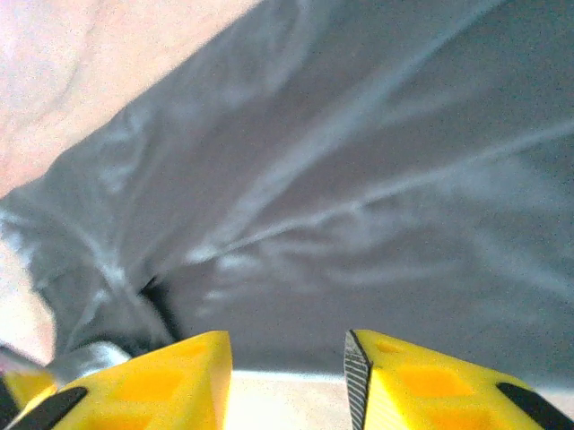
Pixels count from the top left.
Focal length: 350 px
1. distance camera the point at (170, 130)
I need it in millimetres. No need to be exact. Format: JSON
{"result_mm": 245}
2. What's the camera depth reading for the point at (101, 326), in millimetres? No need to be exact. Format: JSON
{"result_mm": 393}
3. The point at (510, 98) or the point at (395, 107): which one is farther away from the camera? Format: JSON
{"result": "point at (395, 107)"}
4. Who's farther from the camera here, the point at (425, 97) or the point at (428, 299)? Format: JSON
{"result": "point at (428, 299)"}
